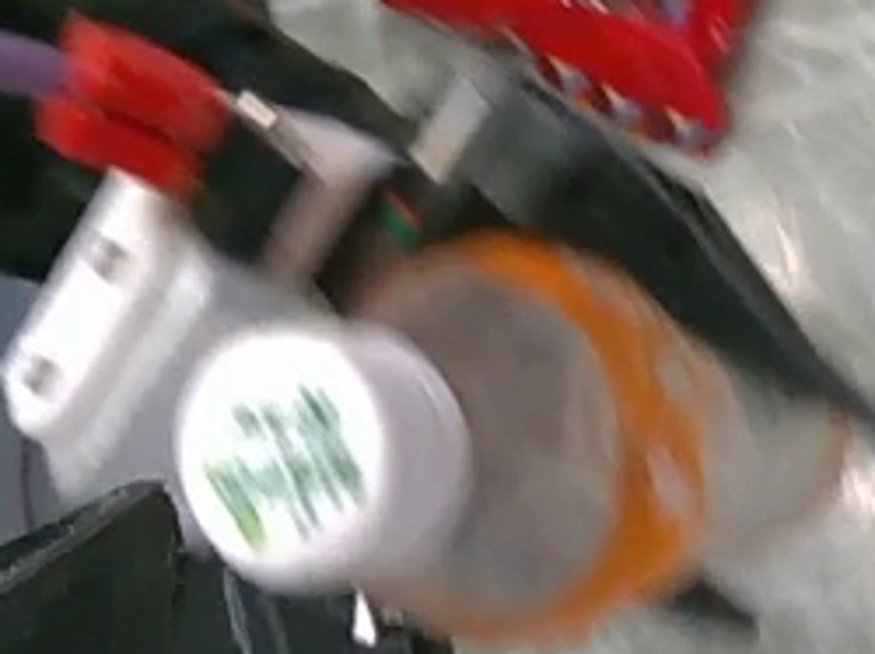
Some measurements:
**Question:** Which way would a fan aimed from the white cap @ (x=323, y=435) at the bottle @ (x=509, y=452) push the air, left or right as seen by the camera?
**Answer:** Right

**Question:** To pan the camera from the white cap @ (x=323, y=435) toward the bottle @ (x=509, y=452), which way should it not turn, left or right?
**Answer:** Left

